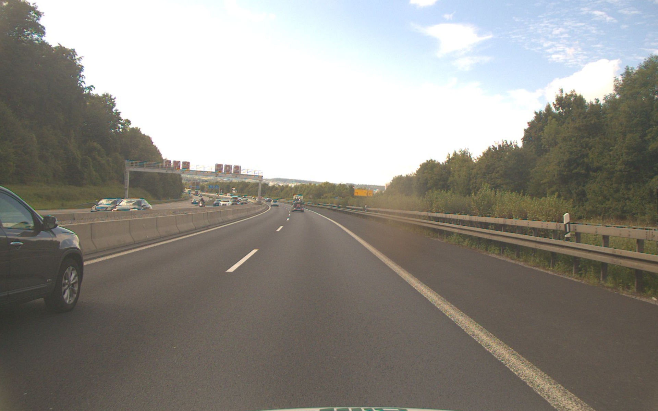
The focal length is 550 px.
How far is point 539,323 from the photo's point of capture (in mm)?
7250

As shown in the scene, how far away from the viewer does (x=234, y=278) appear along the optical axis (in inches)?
437

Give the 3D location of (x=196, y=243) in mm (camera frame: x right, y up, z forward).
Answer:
(-5062, -1450, 20279)

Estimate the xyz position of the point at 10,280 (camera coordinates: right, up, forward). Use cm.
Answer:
(-355, -82, 606)

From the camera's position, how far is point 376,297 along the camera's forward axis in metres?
9.17

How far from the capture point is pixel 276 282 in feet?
35.4

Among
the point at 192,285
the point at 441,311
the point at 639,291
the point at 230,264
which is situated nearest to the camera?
the point at 441,311

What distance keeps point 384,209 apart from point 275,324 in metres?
42.4

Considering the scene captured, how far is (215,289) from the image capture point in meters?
9.65

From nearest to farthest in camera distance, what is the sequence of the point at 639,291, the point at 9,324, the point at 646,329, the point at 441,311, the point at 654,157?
the point at 9,324
the point at 646,329
the point at 441,311
the point at 639,291
the point at 654,157

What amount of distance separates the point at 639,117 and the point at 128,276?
4444cm

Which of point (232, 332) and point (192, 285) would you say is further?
point (192, 285)

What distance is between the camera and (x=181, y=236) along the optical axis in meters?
23.7

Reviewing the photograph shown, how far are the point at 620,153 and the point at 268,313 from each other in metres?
45.6

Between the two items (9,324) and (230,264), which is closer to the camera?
(9,324)

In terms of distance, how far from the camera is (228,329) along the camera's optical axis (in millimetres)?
6763

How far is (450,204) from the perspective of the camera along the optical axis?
2788 cm

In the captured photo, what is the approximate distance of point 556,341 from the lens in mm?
6321

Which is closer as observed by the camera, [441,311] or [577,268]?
[441,311]

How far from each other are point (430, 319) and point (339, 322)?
1.32 metres

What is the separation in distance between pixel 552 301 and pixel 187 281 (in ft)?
21.7

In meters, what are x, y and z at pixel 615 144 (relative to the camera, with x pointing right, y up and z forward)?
(24.03, 4.73, 47.29)

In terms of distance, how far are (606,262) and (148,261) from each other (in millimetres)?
10933
